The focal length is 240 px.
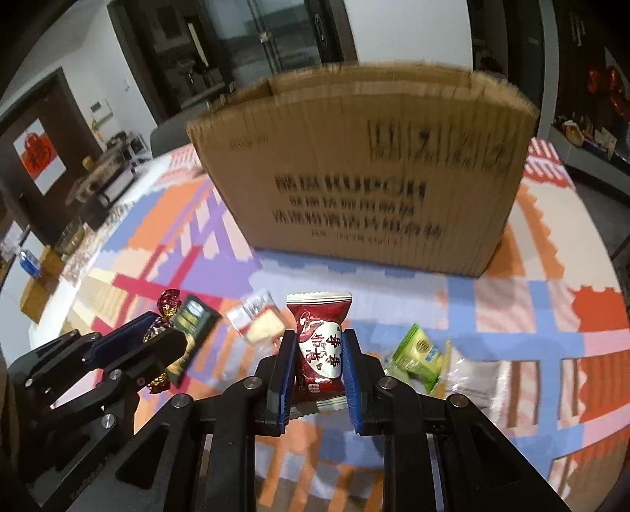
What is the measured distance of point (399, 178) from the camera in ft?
0.427

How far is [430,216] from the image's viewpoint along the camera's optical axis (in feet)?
0.478

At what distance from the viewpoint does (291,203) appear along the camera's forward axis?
17.7cm

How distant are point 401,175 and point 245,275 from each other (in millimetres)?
179

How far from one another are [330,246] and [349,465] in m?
0.175

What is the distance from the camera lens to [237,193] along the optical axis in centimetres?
18.7

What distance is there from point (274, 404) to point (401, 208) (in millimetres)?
135

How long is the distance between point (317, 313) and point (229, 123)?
0.130m

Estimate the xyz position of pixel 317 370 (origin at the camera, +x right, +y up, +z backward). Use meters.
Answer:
(-0.001, -0.044, -0.101)

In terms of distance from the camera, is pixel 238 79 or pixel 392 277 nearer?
pixel 392 277

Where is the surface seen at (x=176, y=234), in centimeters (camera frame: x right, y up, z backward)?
(-22.0, 5.8, -32.8)

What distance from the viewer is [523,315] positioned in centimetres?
15.0

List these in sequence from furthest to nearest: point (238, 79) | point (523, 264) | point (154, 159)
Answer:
point (238, 79) → point (154, 159) → point (523, 264)

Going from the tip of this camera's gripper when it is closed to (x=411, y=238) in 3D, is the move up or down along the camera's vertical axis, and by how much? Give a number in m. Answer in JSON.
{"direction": "up", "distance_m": 0.060}

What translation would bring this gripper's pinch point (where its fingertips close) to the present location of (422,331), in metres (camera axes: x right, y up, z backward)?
(0.071, -0.006, -0.026)

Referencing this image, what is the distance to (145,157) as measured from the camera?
148.0cm

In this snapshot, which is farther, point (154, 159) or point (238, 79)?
point (238, 79)

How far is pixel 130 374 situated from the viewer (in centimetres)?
7.9

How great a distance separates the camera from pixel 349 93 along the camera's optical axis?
0.096 metres

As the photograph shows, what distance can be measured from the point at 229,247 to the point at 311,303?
0.187 metres

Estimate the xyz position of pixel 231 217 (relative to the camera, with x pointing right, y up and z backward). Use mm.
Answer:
(-118, 72, -311)

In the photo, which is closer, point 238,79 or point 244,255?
point 244,255

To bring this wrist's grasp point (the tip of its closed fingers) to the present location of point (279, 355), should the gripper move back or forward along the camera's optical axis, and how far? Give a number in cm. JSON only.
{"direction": "back", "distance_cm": 3.5}

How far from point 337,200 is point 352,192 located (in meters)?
0.014

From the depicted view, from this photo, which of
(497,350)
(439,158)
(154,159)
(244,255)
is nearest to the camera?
(439,158)

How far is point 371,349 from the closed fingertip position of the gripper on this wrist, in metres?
0.062

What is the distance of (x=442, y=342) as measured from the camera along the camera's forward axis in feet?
0.529
